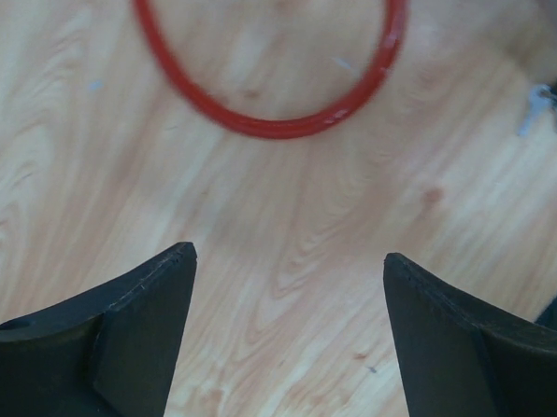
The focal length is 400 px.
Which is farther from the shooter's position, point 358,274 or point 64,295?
point 64,295

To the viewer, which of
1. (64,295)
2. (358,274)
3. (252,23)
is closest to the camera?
(252,23)

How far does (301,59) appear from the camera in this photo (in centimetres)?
26.6

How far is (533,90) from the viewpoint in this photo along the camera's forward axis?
0.835 feet

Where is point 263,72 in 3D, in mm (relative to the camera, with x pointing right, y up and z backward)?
(-10, 91, -270)

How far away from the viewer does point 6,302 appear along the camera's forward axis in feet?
1.067

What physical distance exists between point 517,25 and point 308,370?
280 mm

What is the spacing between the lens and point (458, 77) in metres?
0.258

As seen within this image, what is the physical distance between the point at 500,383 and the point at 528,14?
0.869 feet

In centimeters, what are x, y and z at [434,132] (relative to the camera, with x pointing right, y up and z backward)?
(10.4, 5.1, -26.6)

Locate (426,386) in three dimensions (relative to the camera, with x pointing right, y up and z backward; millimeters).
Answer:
(37, -45, -100)

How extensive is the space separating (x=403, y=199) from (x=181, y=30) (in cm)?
18.9

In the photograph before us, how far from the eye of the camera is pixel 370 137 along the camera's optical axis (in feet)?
0.890

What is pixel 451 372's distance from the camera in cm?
8.5

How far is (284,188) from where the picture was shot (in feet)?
0.933

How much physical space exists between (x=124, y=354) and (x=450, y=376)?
0.072 metres

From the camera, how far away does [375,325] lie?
29.7 cm

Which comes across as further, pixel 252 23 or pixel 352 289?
pixel 352 289

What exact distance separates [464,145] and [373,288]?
118mm

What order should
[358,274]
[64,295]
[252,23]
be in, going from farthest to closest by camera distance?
1. [64,295]
2. [358,274]
3. [252,23]

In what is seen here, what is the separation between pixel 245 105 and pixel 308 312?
156 millimetres

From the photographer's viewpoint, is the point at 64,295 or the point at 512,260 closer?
the point at 512,260

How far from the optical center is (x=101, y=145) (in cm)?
29.2
